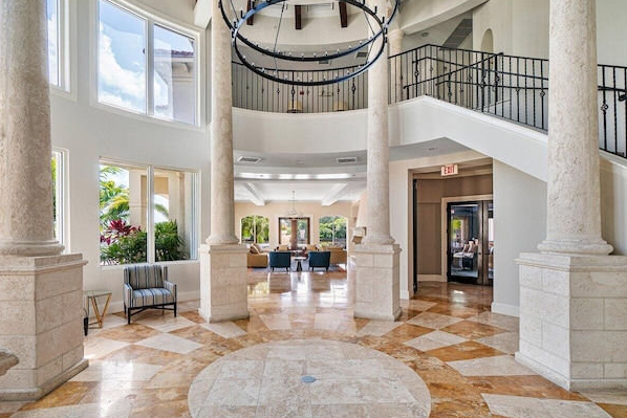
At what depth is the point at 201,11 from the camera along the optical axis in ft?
23.9

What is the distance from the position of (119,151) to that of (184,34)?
3071 mm

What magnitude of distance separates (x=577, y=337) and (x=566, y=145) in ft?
6.30

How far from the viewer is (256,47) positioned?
12.4 ft

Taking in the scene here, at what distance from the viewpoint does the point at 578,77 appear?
3.64 meters

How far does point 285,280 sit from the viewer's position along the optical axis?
10516 mm

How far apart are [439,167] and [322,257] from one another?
231 inches

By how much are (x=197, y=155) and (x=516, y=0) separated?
22.7 feet

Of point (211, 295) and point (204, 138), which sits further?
point (204, 138)

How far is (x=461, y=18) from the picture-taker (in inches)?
333

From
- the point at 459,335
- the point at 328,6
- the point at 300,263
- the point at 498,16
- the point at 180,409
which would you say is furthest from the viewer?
the point at 300,263

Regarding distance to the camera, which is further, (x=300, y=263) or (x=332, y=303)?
(x=300, y=263)

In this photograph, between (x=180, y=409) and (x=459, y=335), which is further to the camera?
(x=459, y=335)

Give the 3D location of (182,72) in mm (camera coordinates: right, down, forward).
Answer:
(-2851, -2972, 7564)

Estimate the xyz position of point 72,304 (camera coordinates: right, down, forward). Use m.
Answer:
(-2.62, 1.04, 3.78)

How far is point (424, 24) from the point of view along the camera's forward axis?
798 cm

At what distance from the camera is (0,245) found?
10.8ft

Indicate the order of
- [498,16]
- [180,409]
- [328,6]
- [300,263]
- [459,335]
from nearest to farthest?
[180,409] → [459,335] → [498,16] → [328,6] → [300,263]

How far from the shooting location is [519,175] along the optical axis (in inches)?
248

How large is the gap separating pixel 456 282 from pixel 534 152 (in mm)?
5726

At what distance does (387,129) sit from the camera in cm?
614

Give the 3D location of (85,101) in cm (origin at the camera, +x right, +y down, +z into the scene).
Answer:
(-392, -185, 592)

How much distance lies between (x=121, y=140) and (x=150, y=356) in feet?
13.4
